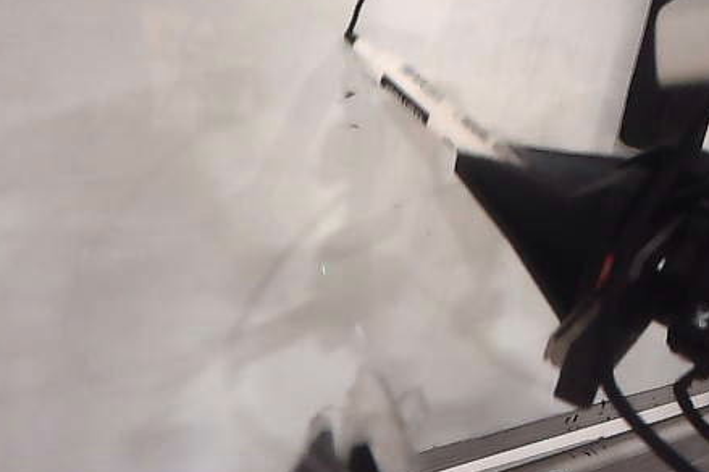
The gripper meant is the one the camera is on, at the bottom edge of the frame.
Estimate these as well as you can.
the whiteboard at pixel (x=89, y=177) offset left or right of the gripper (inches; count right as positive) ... -5
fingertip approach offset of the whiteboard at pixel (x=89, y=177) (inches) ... 7
